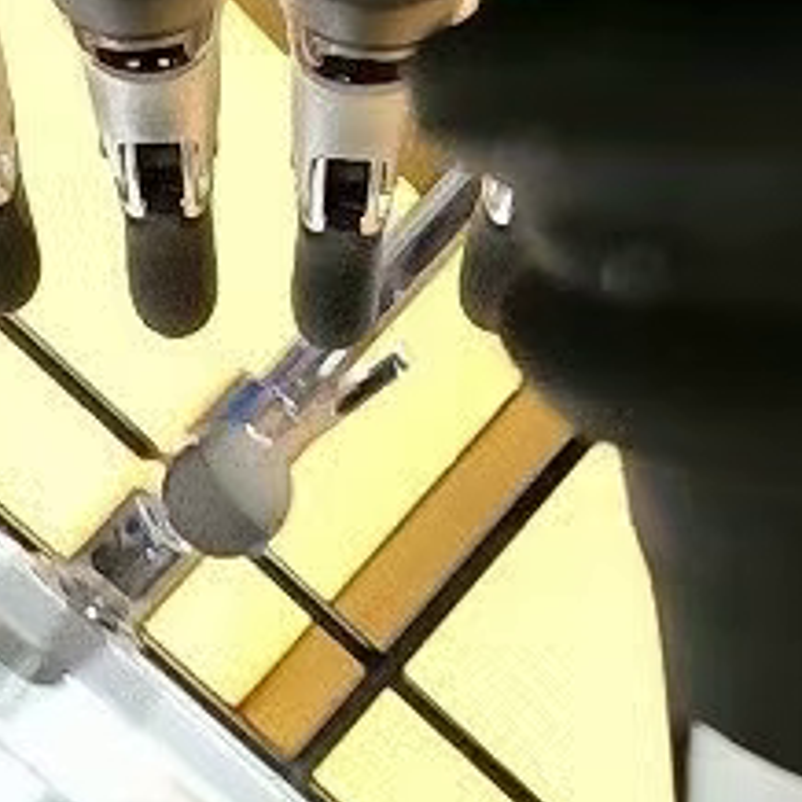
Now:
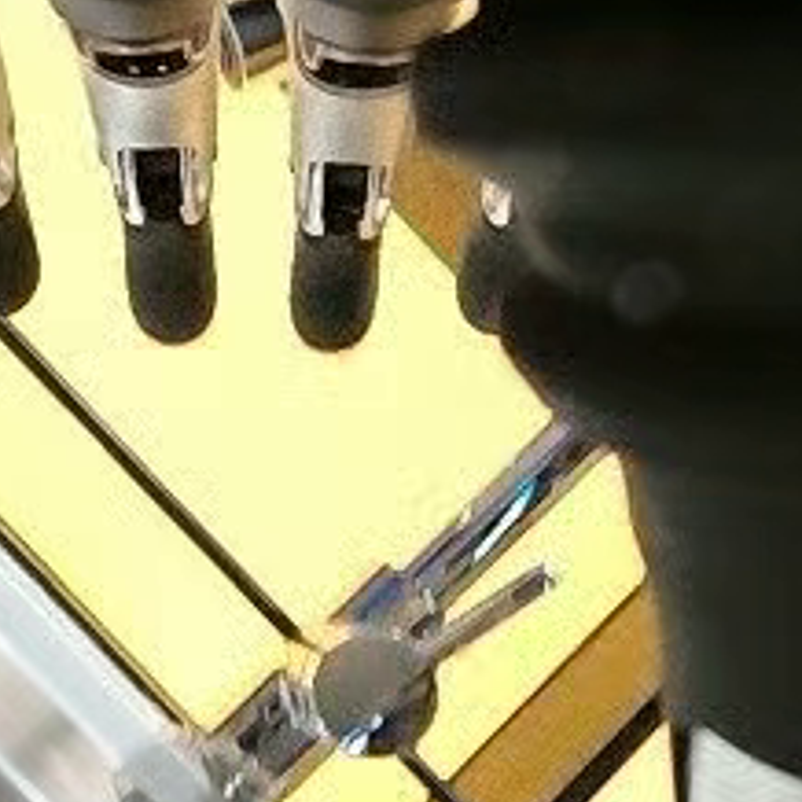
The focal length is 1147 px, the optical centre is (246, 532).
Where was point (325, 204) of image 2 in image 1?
on the gripper
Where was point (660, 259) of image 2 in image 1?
on the gripper
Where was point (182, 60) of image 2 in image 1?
on the gripper
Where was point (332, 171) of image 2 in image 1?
on the gripper
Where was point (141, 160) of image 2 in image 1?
on the gripper
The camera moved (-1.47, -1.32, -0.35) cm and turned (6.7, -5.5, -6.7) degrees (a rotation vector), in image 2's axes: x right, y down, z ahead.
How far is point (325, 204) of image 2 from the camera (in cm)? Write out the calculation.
Same point in image 1: it moves with the camera, so can't triangulate
Estimated depth ~ 17.9 cm
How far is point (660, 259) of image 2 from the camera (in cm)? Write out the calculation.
Same point in image 1: it moves with the camera, so can't triangulate
Estimated depth ~ 6.0 cm
